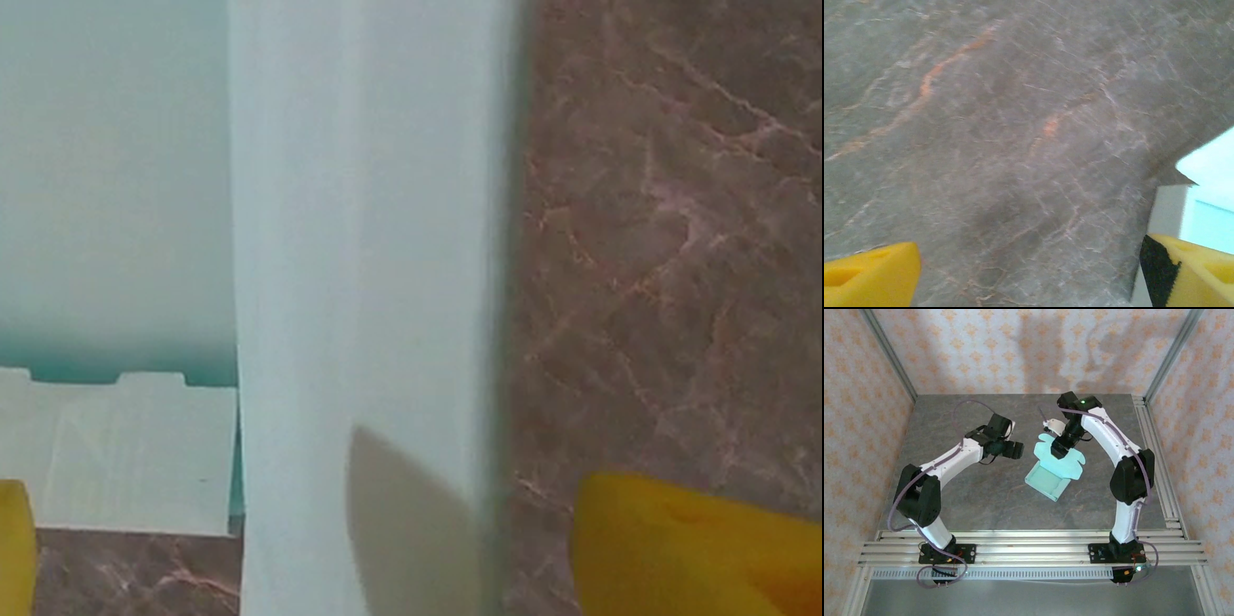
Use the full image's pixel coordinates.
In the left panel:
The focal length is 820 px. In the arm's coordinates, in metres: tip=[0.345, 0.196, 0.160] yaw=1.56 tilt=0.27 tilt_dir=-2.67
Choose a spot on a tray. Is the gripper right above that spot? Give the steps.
Tray: pixel (36, 169)
Spot straight below the gripper: (363, 218)
Gap right in the picture ≈ -0.094 m
Gap up in the picture ≈ 0.014 m
Picture right, in the arm's axes = (cos(yaw), sin(yaw)) = (cos(1.56), sin(1.56)) = (0.011, 1.000)
Picture up, in the arm's axes = (-sin(yaw), cos(yaw)) = (-1.000, 0.011)
Move = gap right × picture right + gap up × picture up = -0.094 × (0.011, 1.000) + 0.014 × (-1.000, 0.011) = (-0.015, -0.094) m
Goal = tip + move = (0.345, 0.196) + (-0.015, -0.094) = (0.330, 0.102) m
Distance to move = √((-0.015)² + (-0.094)²) = 0.095 m
Lined up (within 0.02 m)? 0.095 ≥ 0.02, so no
